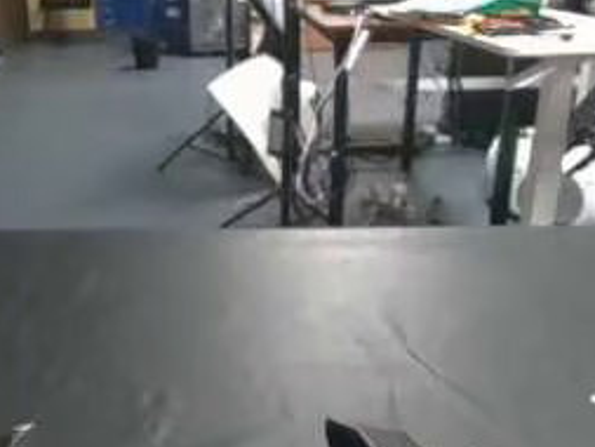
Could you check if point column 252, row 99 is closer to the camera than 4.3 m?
Yes.
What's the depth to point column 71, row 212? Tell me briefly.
Roughly 2.97 m.
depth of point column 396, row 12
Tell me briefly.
I'd estimate 1.94 m.
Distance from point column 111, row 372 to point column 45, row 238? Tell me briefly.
About 0.22 m apart.
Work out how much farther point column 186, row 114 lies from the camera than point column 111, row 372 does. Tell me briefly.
by 3.92 m
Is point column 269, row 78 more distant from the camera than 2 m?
Yes.
